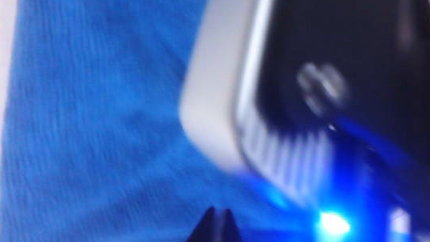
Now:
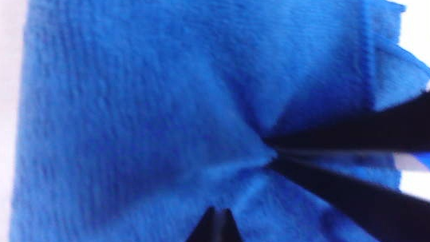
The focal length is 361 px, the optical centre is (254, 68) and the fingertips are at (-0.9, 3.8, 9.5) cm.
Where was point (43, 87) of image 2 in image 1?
[27, 31]
